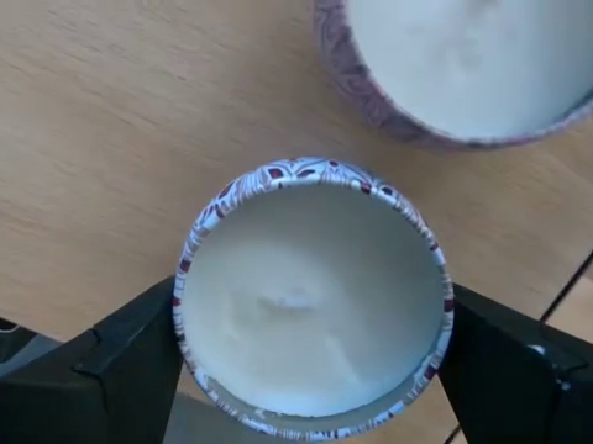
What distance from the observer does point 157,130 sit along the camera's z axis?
0.346 feet

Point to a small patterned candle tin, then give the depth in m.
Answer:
(311, 296), 0.092 m

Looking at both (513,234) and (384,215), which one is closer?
(384,215)

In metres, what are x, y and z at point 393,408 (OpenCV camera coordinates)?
(0.021, 0.041, 0.088)

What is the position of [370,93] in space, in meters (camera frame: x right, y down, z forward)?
(0.013, -0.023, 0.073)

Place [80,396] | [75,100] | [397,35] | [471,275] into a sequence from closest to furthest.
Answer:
[80,396] < [397,35] < [75,100] < [471,275]

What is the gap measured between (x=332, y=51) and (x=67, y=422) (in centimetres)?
7.3

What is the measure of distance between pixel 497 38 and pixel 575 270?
0.270 feet

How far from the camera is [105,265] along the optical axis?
0.117m

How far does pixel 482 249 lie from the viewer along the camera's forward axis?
0.121 meters

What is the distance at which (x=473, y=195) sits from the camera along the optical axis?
0.116 metres

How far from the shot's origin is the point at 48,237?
11.3cm

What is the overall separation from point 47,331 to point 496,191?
0.143 meters

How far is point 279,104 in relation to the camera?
0.105 meters

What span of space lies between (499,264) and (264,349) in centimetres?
7.6

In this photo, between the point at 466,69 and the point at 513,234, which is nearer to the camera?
the point at 466,69

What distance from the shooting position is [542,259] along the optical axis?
0.123 m

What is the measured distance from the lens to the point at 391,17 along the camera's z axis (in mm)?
72
